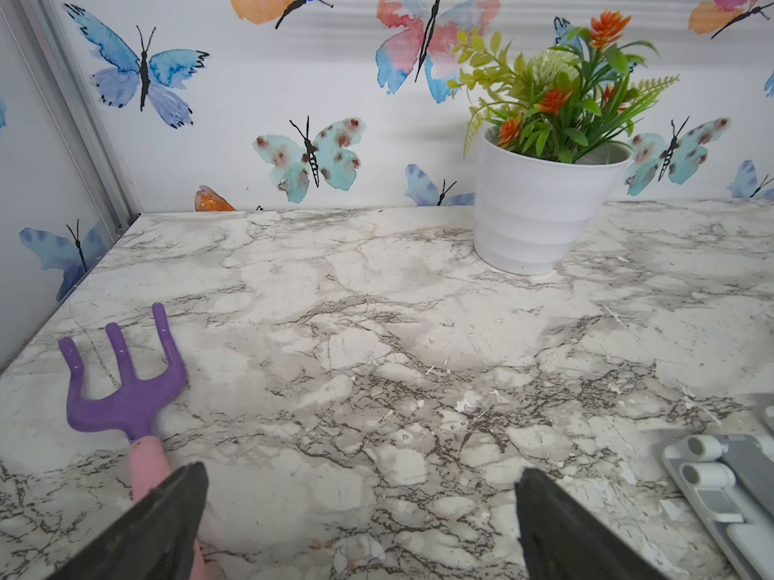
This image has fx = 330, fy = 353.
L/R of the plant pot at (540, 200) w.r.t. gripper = right
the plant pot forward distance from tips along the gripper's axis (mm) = 226
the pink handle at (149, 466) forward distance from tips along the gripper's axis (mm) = 65
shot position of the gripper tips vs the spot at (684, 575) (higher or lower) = higher
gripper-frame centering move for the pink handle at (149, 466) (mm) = 120 to the left, then 81 down
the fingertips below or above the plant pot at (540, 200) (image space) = below
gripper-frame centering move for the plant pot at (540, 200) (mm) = 161 to the right, then 29 up
